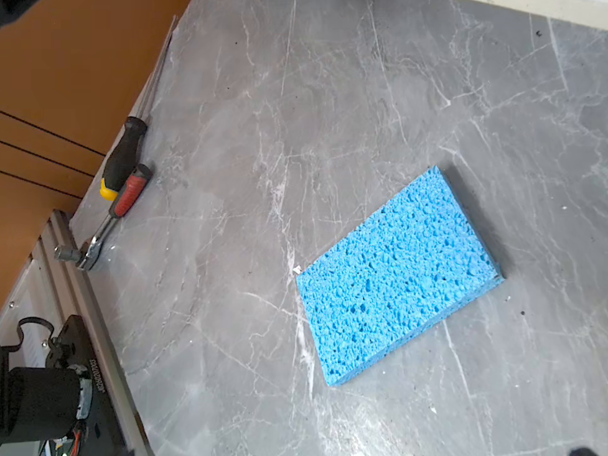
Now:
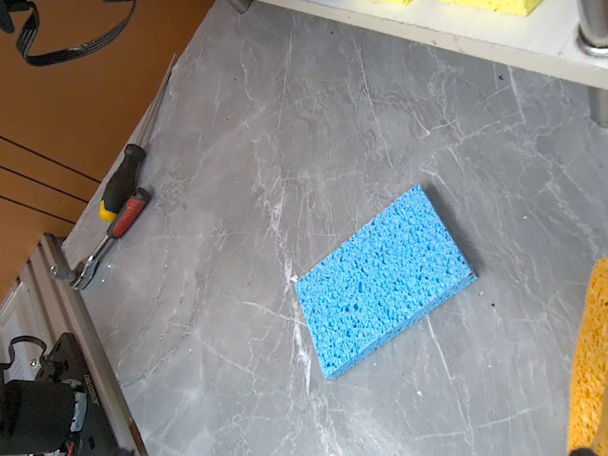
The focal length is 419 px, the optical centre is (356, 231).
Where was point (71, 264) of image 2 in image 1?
[78, 243]
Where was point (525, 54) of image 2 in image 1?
[574, 2]
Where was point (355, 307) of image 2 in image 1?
[362, 308]
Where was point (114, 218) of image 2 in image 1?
[116, 196]
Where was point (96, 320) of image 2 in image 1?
[101, 304]
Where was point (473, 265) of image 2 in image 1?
[499, 264]
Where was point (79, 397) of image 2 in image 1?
[84, 384]
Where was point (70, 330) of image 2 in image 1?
[77, 312]
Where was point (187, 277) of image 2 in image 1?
[187, 262]
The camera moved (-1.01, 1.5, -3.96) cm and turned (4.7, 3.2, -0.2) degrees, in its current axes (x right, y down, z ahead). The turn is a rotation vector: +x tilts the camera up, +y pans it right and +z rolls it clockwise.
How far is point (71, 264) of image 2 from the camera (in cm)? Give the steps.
In image 1: (78, 243)
Lens distortion: small
Without the rotation = (78, 243) rotated by (-4.7, -3.2, 0.2) degrees = (41, 278)
Shift in x = 41 - 71 = -30 px
Pixels from centre = 41 - 356 = -315 px
Depth = (focal length * move right - pixels from centre * move ahead) / shift = (419 * (-1.01) - (-315) * (-3.96)) / (-30) = (-423.19 - 1247.4) / (-30) = -1670.59 / (-30) = 55.7 cm
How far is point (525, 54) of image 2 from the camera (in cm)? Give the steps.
In image 1: (574, 2)
Lens distortion: small, but non-square pixels can throw off triangulation
Depth by eye: about 22.7 cm
